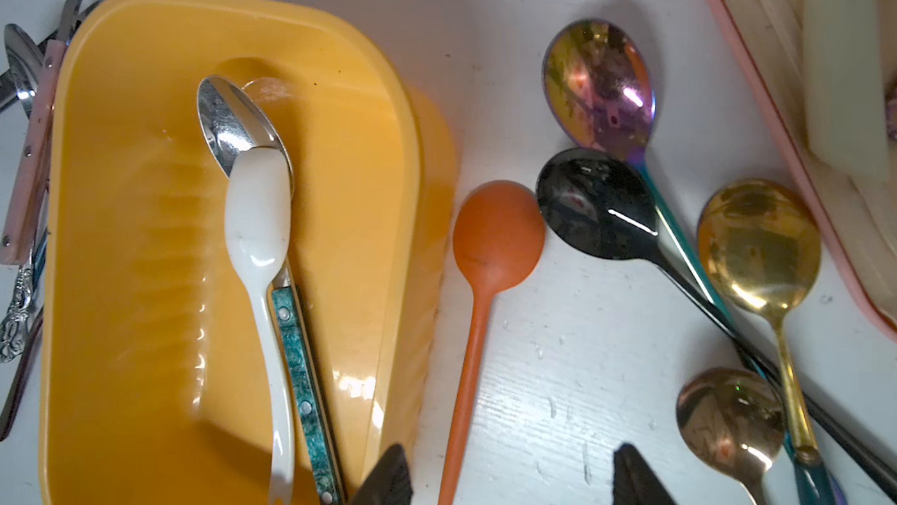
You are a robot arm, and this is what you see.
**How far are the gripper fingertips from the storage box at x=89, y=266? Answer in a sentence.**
Distance is 21.2 centimetres.

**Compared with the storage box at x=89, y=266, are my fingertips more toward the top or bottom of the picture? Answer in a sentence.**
The fingertips are closer to the bottom edge than the storage box at x=89, y=266.

